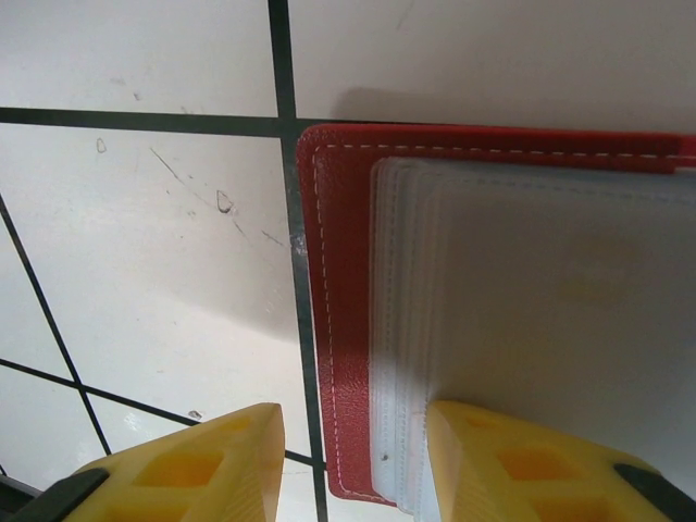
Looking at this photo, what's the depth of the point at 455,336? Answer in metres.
In this image, the depth of the point at 455,336 is roughly 0.081 metres.
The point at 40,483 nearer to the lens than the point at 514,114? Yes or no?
no
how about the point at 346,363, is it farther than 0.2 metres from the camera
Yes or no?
no
